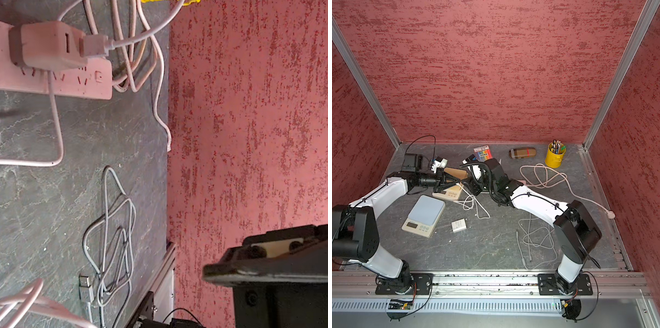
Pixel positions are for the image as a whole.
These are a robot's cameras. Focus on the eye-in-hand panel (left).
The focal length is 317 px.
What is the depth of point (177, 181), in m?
0.85
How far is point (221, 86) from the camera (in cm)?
76.3
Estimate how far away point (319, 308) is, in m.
0.15
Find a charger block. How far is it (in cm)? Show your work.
Location: (47, 44)
Endpoints: (9, 50), (83, 43)
Size in pixels = sqrt((83 - 9)^2 + (50 - 43)^2) = 74 px
Actual size ≈ 5.5 cm
Depth = focal length * actual size / size in pixels = 317 * 5.5 / 74 = 23.6 cm
